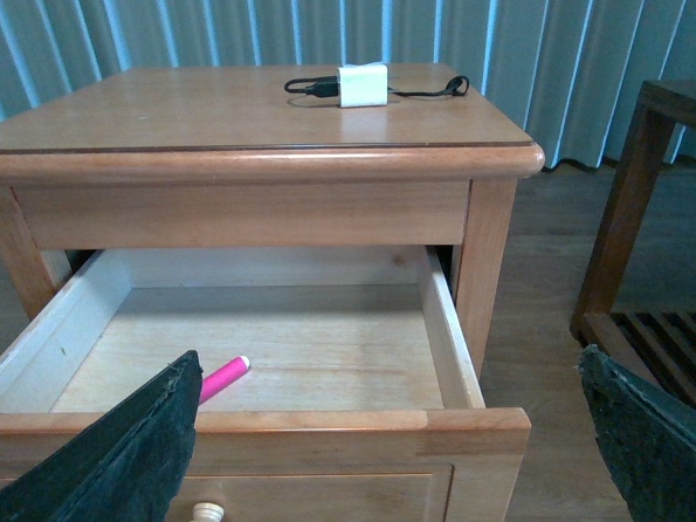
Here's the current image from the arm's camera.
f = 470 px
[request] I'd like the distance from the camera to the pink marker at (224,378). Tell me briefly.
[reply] Roughly 42.6 centimeters.
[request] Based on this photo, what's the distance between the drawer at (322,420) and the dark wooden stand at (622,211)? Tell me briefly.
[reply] Roughly 72.1 centimeters in a straight line.
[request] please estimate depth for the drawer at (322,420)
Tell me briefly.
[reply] Somewhere near 25.0 centimeters.
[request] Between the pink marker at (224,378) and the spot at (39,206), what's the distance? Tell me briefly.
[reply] ~21.5 centimeters
